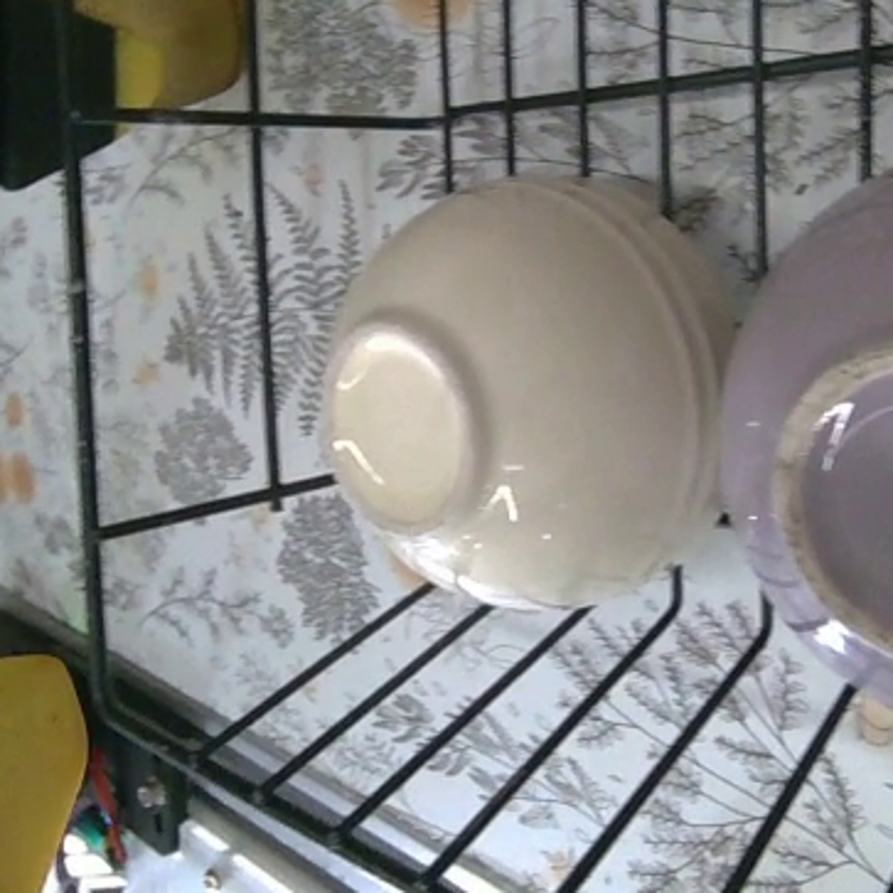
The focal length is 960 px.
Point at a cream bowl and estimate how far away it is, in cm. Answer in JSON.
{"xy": [517, 394], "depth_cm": 19.7}
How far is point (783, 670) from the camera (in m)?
0.259
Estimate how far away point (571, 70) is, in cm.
28.4
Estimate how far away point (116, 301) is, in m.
0.457
